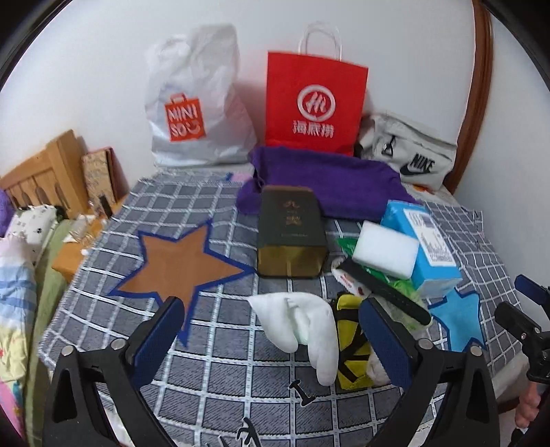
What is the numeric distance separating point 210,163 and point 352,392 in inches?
19.22

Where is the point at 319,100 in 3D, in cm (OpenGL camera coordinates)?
(10.8, 31.1, -39.2)

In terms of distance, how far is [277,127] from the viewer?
452 mm

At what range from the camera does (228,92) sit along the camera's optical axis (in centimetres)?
32.9

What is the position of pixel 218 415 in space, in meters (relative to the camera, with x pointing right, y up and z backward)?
(-0.049, -0.164, -0.142)

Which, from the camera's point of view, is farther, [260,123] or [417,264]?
[260,123]

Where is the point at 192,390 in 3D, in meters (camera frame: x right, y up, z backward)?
(-0.078, -0.149, -0.159)

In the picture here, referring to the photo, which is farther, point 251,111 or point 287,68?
point 251,111

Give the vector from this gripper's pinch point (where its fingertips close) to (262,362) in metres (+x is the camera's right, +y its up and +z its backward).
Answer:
(-0.009, -0.090, -0.059)

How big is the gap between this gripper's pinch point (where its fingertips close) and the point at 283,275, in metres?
0.135

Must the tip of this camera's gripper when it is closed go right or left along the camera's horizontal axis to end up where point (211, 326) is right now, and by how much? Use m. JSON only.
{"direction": "left", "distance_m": 0.065}

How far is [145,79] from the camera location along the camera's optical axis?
1.331 feet

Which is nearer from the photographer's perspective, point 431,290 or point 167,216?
point 431,290

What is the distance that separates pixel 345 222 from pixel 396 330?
29.6cm

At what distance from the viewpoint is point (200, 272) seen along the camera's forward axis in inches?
10.28

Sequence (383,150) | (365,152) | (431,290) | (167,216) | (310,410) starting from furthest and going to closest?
1. (365,152)
2. (383,150)
3. (167,216)
4. (431,290)
5. (310,410)

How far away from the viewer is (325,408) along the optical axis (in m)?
0.155

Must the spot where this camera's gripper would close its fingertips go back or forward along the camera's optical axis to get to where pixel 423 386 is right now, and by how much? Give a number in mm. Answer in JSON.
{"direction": "back", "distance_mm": 89}

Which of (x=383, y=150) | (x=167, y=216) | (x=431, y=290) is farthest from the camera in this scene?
(x=383, y=150)

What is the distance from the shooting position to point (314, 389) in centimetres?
17.1

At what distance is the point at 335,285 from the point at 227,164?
1.197 ft

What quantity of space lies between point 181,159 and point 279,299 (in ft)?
1.347

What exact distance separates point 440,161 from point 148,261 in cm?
73.9

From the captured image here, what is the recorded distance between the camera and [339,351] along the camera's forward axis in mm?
172

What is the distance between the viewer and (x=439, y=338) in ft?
0.656

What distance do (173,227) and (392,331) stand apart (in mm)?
327

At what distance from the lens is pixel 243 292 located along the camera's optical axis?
9.75 inches
